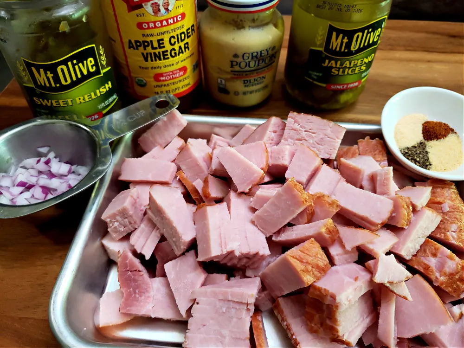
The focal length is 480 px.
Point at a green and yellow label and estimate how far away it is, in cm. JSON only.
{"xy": [71, 84], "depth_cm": 32.2}
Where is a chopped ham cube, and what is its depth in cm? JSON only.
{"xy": [296, 269], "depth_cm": 27.0}
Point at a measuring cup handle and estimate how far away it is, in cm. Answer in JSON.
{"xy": [134, 116], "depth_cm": 33.8}
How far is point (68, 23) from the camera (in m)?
0.305
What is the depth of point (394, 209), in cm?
29.8
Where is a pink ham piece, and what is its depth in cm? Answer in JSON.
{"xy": [313, 134], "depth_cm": 33.8}
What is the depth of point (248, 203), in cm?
30.9
